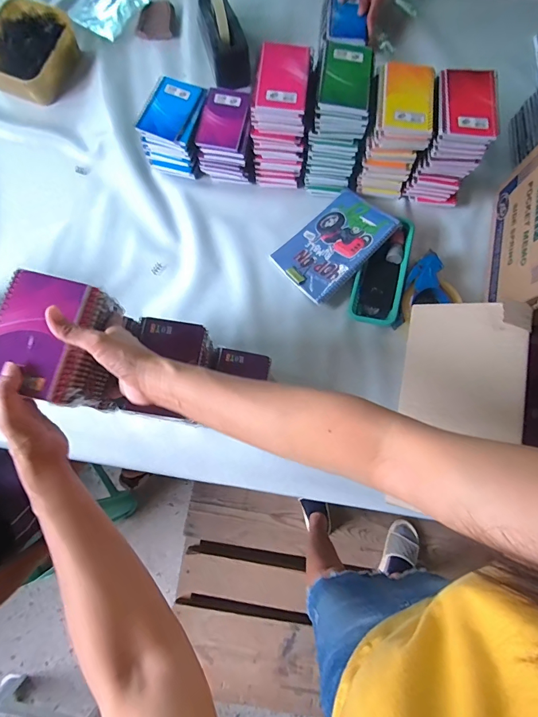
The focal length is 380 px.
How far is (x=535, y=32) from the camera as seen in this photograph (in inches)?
36.49

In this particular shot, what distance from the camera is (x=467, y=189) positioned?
33.26 inches

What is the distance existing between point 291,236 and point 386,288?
0.232m

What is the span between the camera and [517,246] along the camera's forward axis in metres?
0.700

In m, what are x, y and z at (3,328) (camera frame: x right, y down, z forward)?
(-0.279, -0.031, 0.395)

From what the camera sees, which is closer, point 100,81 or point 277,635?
point 100,81

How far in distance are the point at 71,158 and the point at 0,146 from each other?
17.9cm

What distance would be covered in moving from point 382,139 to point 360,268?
226 mm

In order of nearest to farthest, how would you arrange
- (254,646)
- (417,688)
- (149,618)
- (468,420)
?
(417,688)
(149,618)
(468,420)
(254,646)

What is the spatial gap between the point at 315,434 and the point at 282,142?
2.050 feet

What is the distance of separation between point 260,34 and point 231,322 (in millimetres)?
792

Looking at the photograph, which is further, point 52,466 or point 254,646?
point 254,646

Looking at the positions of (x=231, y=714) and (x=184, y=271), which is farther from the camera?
(x=231, y=714)

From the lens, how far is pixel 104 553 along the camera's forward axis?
0.345m

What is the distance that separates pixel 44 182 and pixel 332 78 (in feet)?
2.127

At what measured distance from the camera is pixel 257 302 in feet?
2.551

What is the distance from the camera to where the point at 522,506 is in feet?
0.680

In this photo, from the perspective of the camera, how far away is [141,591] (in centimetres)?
33.6

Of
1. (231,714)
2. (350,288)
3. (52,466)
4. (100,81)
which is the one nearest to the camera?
(52,466)

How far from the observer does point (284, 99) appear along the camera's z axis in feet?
2.092

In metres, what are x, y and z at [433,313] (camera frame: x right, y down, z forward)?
(0.224, -0.062, 0.514)

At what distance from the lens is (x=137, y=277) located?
78.9 cm

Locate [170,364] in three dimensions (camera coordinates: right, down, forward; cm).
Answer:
(-9.2, 0.6, 35.3)
